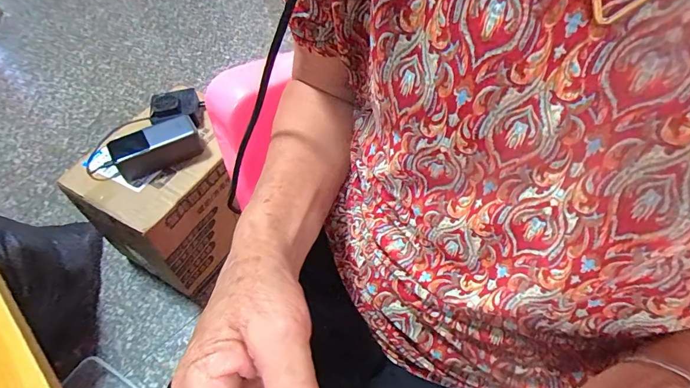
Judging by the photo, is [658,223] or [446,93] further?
[446,93]

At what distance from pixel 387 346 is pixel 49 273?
0.641m

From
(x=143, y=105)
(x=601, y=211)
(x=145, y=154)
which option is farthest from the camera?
(x=143, y=105)

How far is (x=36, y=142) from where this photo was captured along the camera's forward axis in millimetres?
1098

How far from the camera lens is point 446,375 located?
0.927ft

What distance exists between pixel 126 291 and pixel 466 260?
78.1cm

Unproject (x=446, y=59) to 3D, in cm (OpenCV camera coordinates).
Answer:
(4.7, -6.2, 18.0)

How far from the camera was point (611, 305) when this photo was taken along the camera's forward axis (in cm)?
21.4

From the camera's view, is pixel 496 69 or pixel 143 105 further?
pixel 143 105

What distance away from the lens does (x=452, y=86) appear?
18.4 centimetres

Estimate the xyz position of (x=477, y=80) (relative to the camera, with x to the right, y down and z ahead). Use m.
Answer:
(0.059, -0.051, 0.175)

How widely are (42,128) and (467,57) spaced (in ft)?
4.396

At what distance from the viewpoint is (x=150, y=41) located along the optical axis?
134.5cm

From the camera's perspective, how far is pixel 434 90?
19.2 centimetres

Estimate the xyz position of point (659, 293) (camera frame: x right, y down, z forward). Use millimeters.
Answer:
(153, 48, 193)

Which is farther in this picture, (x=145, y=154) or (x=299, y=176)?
(x=145, y=154)

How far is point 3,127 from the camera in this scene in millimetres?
1173

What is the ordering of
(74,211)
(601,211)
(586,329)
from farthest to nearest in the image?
1. (74,211)
2. (586,329)
3. (601,211)

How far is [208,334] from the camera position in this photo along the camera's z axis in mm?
172

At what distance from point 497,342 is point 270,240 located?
6.13 inches

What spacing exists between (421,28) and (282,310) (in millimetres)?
147

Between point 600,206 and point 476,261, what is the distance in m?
0.078

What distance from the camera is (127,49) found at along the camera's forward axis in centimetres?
132.8
